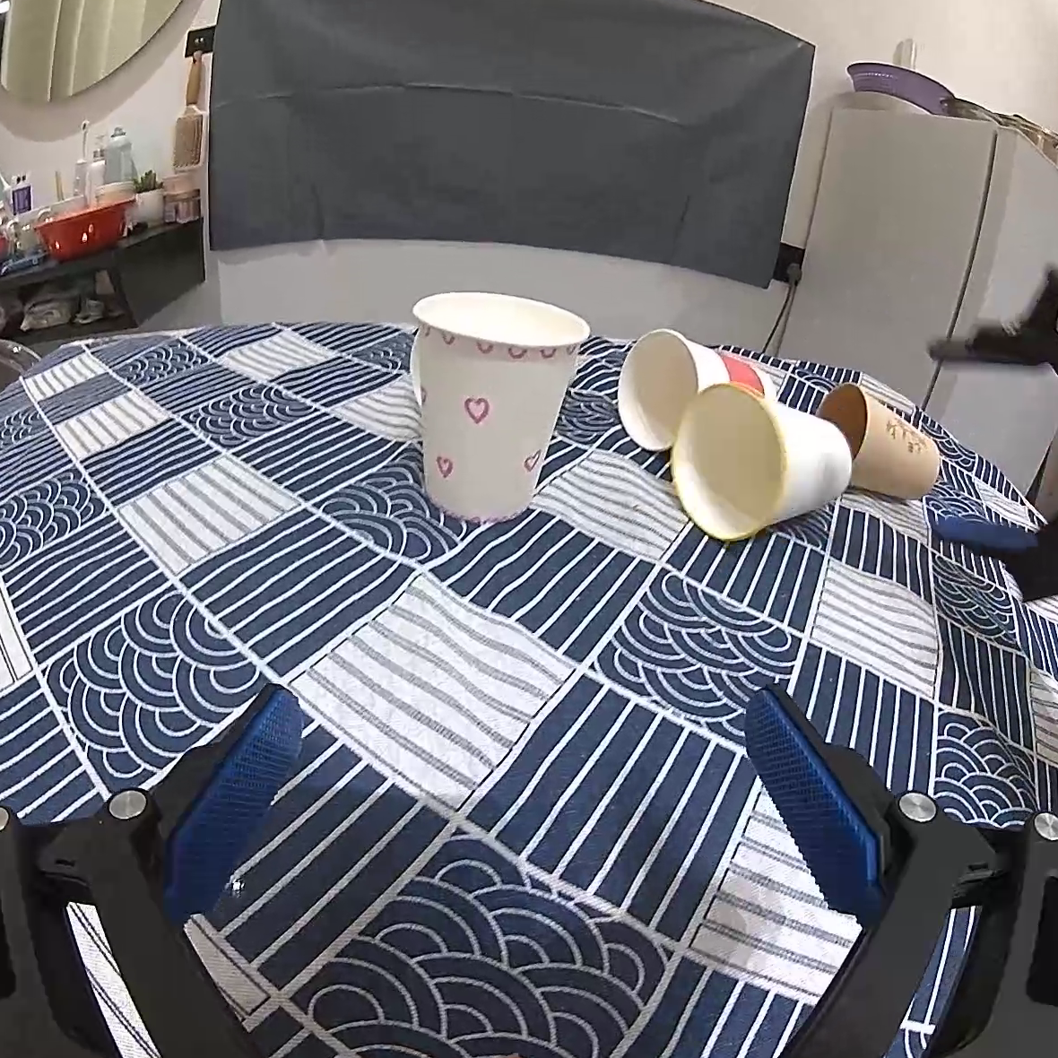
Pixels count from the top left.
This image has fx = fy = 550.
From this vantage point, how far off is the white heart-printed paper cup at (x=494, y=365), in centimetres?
20 centimetres
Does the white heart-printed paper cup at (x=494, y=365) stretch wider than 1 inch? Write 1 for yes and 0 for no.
1
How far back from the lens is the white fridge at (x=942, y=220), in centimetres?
59 centimetres
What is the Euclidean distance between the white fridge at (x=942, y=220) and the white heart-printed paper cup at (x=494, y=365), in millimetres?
927 millimetres
